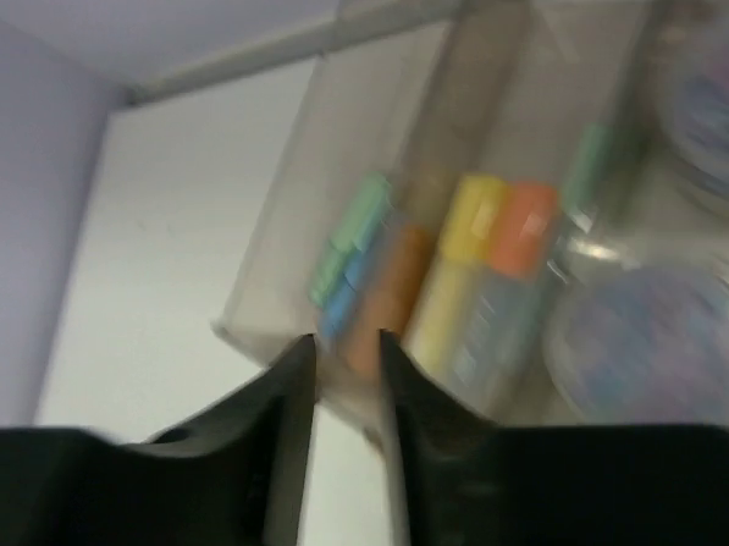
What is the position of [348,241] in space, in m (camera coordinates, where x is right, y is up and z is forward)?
(-0.009, 0.019, 0.286)

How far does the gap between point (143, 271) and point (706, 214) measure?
410 mm

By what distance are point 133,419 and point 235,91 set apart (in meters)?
0.286

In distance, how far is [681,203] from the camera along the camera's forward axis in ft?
0.632

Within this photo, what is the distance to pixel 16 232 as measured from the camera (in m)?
0.507

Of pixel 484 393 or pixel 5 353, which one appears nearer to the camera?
pixel 484 393

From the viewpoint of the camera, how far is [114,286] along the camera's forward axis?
1.487 feet

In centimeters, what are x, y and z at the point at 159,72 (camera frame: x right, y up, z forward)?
(-21.7, 21.2, 51.1)

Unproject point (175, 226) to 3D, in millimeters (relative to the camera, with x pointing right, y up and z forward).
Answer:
(-163, 40, 415)

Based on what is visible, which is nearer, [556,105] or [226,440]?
[226,440]

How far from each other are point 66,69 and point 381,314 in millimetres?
507

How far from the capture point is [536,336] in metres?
0.204

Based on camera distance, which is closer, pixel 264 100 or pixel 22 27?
pixel 264 100

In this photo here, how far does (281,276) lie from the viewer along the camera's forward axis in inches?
12.74

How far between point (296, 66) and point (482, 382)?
0.281 metres

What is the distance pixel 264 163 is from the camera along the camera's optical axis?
363 mm

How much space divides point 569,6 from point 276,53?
24.5cm

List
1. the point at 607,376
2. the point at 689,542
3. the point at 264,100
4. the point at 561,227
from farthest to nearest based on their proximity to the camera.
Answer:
the point at 264,100 > the point at 561,227 > the point at 607,376 > the point at 689,542

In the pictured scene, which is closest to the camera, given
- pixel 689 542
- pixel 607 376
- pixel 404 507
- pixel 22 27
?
pixel 689 542

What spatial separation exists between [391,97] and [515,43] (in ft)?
0.263

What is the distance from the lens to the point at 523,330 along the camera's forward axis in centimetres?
20.9

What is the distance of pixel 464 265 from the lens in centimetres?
23.5

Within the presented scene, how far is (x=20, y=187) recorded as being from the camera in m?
0.507
